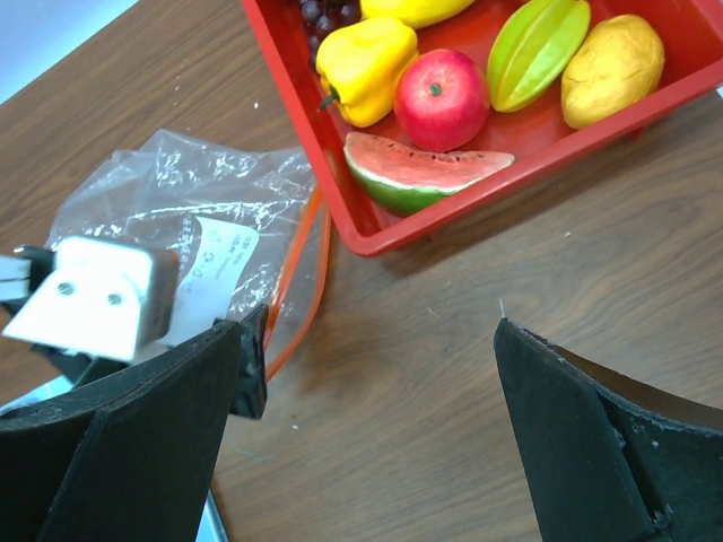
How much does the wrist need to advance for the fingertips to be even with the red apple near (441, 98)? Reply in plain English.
The remaining forward travel before the fingers are even with the red apple near (441, 98) is 23.3 cm.
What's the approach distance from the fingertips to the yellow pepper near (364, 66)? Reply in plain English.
Ignoring sideways offset, the yellow pepper near (364, 66) is ahead of the fingertips along the approach axis by 27.4 cm.
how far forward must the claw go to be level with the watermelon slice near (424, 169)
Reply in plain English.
Projected onto the approach axis, the distance from the fingertips to the watermelon slice near (424, 169) comes to 22.1 cm.
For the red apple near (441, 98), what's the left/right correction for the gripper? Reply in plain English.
I need to move sideways to line up with the red apple near (441, 98), and the move is 5.4 cm to the right.
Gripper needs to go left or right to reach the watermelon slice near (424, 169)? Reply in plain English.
Measured against the claw, the watermelon slice near (424, 169) lies right.
